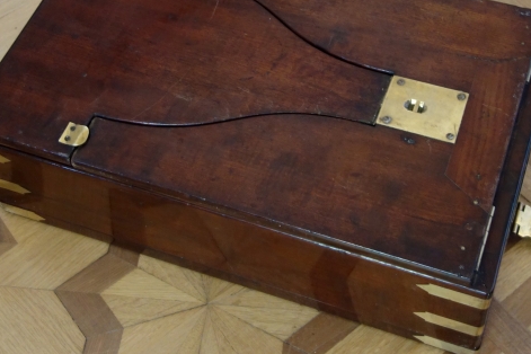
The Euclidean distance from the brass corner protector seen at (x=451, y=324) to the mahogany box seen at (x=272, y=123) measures 9.0 inches.
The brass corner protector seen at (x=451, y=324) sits 46.0 inches from the camera.
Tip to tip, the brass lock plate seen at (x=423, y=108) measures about 2.7 inches.
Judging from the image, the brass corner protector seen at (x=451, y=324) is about 2.4 inches long.
